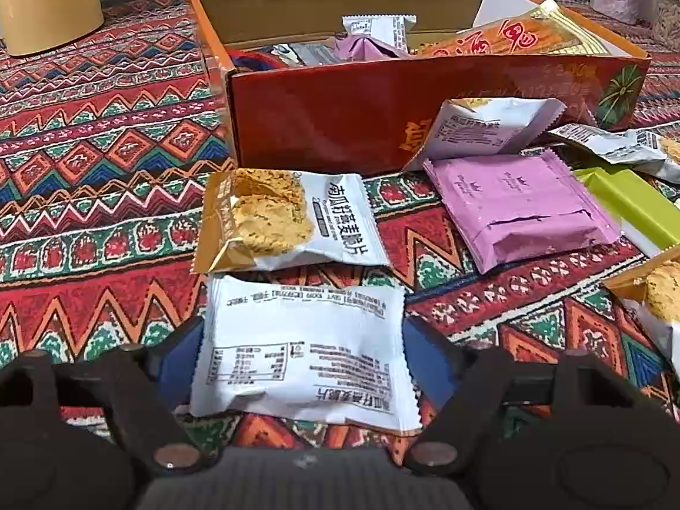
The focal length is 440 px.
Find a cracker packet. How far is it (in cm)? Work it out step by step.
Position in the image: (263, 217)
Edges: (201, 221), (372, 215)
Size in the image = √((372 − 201)² + (221 − 215)²) = 171 px
Real size ≈ 7.7 cm
Distance = focal length × real size ÷ size in the image = 440 × 7.7 ÷ 171 = 19.8 cm
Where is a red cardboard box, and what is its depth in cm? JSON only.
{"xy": [348, 117], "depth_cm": 20.4}
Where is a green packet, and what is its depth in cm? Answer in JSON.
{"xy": [629, 199], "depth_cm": 19.6}
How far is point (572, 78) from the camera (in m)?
0.232
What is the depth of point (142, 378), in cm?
8.5
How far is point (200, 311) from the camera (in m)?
0.171
